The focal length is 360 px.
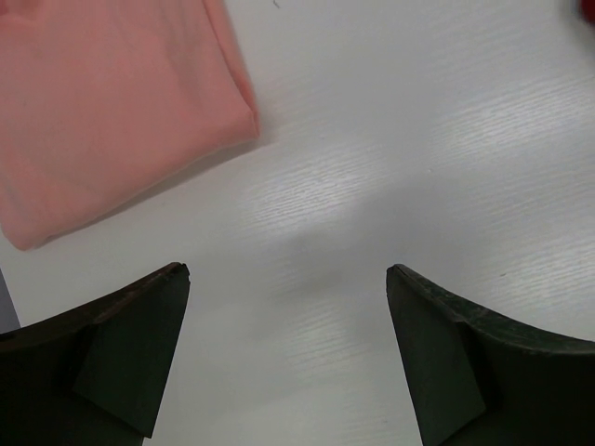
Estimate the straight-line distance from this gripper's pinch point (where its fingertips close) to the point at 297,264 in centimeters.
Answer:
10.0

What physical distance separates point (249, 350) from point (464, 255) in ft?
0.53

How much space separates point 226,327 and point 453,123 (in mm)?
206

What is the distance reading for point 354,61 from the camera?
0.23 meters

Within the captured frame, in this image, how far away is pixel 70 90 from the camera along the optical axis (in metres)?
0.23

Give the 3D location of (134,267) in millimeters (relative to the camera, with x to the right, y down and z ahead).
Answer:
(-124, 29, 271)

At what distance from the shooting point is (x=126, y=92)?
220 mm

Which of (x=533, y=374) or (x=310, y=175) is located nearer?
(x=533, y=374)

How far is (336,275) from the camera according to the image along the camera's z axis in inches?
9.66

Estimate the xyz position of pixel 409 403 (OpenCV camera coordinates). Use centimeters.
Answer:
(7.4, 11.8, 24.3)

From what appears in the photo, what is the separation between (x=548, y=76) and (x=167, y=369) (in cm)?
25.4

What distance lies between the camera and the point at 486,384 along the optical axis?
69 millimetres

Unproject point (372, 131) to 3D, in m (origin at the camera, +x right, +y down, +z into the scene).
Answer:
(0.046, -0.062, 0.234)

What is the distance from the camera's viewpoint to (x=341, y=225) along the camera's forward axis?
0.24 metres

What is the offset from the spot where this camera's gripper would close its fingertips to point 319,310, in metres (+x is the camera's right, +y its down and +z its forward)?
(0.019, 0.040, 0.100)

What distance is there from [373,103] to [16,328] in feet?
1.09

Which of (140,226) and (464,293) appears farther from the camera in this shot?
(140,226)

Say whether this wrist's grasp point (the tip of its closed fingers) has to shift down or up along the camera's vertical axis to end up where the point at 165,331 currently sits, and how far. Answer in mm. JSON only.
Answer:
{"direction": "down", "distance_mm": 19}

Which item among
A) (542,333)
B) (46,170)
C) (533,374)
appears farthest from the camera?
(46,170)

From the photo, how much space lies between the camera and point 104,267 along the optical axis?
0.904 ft

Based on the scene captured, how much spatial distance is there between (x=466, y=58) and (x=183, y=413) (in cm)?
31.5

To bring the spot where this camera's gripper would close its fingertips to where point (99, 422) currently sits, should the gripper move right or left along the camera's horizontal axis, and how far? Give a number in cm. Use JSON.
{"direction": "left", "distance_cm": 4.1}

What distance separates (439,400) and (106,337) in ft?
0.28

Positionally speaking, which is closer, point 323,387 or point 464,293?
point 464,293

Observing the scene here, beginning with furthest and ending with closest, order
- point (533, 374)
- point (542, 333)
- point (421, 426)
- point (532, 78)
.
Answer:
point (532, 78)
point (421, 426)
point (542, 333)
point (533, 374)

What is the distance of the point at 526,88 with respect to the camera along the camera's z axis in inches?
8.50

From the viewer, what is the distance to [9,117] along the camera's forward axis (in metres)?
0.23
